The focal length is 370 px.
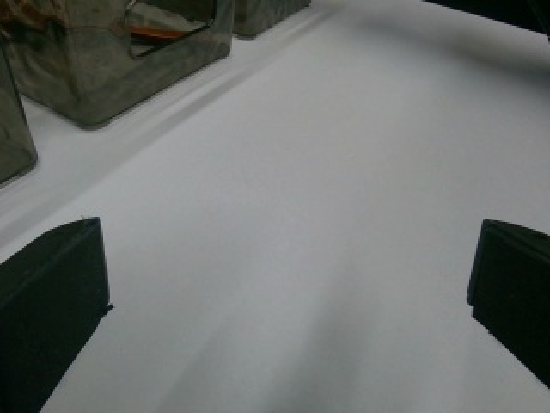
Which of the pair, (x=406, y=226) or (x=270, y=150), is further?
(x=270, y=150)

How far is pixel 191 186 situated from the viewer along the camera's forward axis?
7.64 inches

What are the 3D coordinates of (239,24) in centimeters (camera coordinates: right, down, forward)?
(-3.1, -15.9, 32.4)

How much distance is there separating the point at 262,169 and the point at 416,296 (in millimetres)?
103

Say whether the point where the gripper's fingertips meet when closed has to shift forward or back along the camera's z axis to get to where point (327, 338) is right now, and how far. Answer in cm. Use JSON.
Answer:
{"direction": "forward", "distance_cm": 3.5}

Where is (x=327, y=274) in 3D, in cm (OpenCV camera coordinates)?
(2.3, 3.1, 17.0)

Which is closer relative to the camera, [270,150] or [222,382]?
[222,382]

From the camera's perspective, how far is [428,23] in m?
0.450

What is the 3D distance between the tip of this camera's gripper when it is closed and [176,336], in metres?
0.062

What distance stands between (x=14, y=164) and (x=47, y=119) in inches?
2.01

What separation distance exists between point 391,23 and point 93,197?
1.281ft

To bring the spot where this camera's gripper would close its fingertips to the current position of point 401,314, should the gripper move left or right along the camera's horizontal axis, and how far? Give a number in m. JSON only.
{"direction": "right", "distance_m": 0.051}

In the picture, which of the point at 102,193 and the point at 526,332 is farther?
the point at 102,193

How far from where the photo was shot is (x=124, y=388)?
0.122 meters

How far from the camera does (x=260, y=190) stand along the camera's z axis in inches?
7.91

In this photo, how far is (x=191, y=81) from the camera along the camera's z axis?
0.875 ft

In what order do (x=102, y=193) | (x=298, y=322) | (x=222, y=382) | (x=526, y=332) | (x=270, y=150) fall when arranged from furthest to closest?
(x=270, y=150)
(x=102, y=193)
(x=298, y=322)
(x=222, y=382)
(x=526, y=332)

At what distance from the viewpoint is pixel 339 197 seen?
20.8 cm

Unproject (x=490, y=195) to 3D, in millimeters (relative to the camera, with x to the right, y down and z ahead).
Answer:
(131, -7, 234)

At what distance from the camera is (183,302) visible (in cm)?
14.8

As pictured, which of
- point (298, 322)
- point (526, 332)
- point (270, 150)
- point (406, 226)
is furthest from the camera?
point (270, 150)

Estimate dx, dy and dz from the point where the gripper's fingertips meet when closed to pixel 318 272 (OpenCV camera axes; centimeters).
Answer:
(1.6, 2.2, 5.6)

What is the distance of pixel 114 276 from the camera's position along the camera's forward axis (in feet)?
0.490

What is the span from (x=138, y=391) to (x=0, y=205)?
4.34 inches

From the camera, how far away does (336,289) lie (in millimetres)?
165

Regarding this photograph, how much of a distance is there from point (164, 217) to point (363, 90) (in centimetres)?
20.3

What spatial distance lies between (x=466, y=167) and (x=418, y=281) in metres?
0.113
